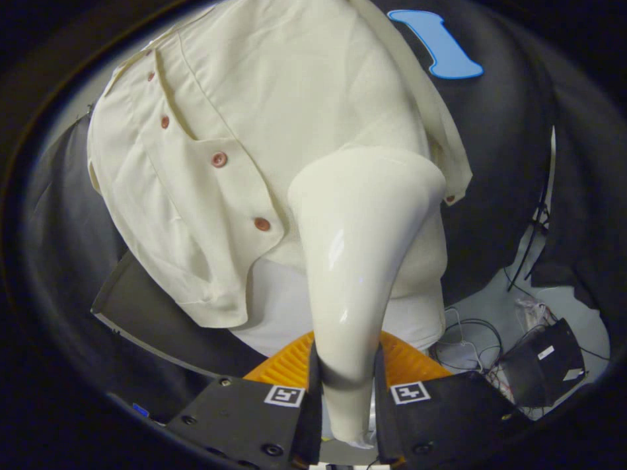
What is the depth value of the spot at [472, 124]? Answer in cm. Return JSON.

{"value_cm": 32.1}

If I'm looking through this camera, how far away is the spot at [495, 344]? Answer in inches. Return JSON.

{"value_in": 22.2}

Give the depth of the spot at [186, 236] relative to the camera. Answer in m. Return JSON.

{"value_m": 0.223}

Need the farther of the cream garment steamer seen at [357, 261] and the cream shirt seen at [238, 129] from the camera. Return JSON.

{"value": "cream shirt"}

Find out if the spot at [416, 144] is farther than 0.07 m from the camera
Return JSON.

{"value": true}

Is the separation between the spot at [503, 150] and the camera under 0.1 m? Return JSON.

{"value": false}

